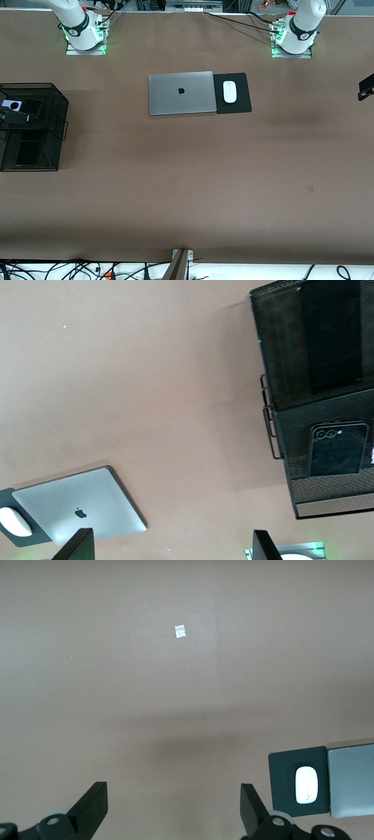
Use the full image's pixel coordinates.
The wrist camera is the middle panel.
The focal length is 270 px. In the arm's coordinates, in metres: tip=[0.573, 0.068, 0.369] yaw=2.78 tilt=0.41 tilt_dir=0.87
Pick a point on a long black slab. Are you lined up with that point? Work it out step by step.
Long black slab: pixel (329, 330)
Going straight down, the gripper lands at: (214, 372)
Gap right in the picture: about 0.163 m
Gap up in the picture: about 0.082 m
Picture right, in the arm's axes = (cos(yaw), sin(yaw)) = (cos(2.78), sin(2.78)) = (-0.935, 0.354)
Picture up, in the arm's axes = (-sin(yaw), cos(yaw)) = (-0.354, -0.935)
Move = gap right * picture right + gap up * picture up = 0.163 * (-0.935, 0.354) + 0.082 * (-0.354, -0.935) = (-0.181, -0.019) m
New position = tip + move = (0.573, 0.068) + (-0.181, -0.019) = (0.392, 0.049) m
Distance to move = sqrt((-0.181)^2 + (-0.019)^2) = 0.182 m
Lined up (within 0.02 m)? 0.182 >= 0.02, so no
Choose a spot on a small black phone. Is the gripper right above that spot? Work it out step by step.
Small black phone: pixel (337, 449)
Going straight down, the gripper lands at: (214, 372)
Gap right in the picture: about 0.179 m
Gap up in the picture: about -0.062 m
Picture right, in the arm's axes = (cos(yaw), sin(yaw)) = (cos(2.78), sin(2.78)) = (-0.935, 0.354)
Picture up, in the arm's axes = (-sin(yaw), cos(yaw)) = (-0.354, -0.935)
Move = gap right * picture right + gap up * picture up = 0.179 * (-0.935, 0.354) + (-0.062) * (-0.354, -0.935) = (-0.145, 0.121) m
New position = tip + move = (0.573, 0.068) + (-0.145, 0.121) = (0.428, 0.189) m
Distance to move = sqrt((-0.145)^2 + 0.121^2) = 0.189 m
Lined up (within 0.02 m)? 0.189 >= 0.02, so no
